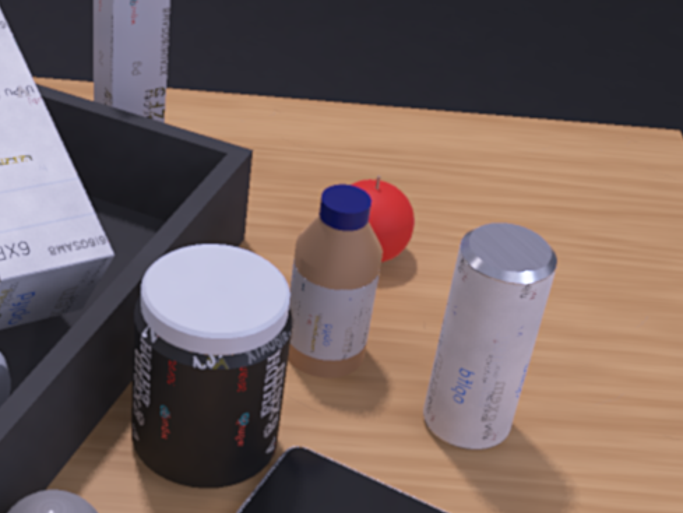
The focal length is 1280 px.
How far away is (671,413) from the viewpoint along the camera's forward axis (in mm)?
818

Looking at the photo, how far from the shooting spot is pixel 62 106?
0.888 meters

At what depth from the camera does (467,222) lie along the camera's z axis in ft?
3.147

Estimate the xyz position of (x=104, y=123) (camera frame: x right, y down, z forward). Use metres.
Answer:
(-0.165, -0.093, 0.883)

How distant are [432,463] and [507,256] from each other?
13.8 cm

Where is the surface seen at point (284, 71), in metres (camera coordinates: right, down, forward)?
(-0.125, -0.403, 2.805)

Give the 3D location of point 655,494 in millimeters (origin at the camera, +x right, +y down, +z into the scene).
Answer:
(182, 138, 760)

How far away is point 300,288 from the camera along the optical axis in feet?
2.537

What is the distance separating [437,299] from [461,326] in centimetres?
16.3

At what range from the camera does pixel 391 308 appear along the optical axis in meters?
0.868

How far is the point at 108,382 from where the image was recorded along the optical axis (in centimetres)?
74.1

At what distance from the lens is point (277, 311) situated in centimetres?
66.7

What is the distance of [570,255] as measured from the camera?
94.2 cm

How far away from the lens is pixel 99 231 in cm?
74.5
